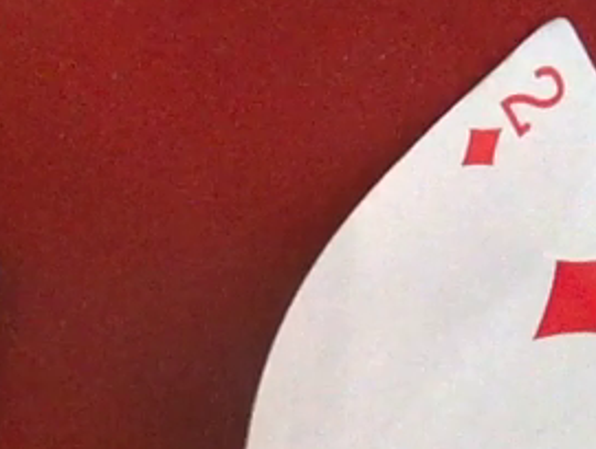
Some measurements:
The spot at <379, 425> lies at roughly 101 mm from the camera.
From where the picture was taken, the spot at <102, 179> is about 88 mm away.
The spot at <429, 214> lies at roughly 101 mm from the camera.
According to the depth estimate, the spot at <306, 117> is 95 mm from the camera.
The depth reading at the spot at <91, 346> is 90 mm.
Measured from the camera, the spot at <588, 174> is 108 mm away.
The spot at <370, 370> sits 100 mm from the camera.
